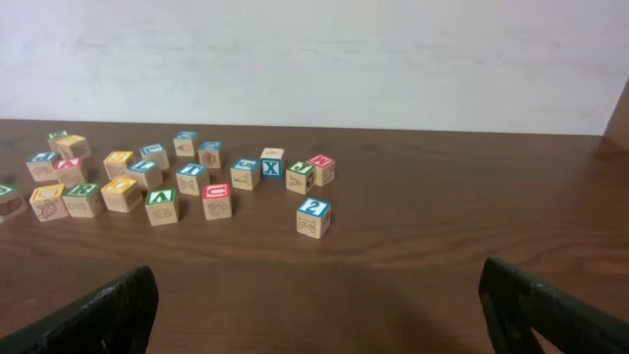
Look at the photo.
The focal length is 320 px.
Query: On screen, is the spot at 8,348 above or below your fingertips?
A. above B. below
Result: B
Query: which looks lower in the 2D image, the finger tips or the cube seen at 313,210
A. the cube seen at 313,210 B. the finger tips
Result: B
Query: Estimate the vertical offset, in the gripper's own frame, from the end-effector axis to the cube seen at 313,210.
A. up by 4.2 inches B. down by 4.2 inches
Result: B
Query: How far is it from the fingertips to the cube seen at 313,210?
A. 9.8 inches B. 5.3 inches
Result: A
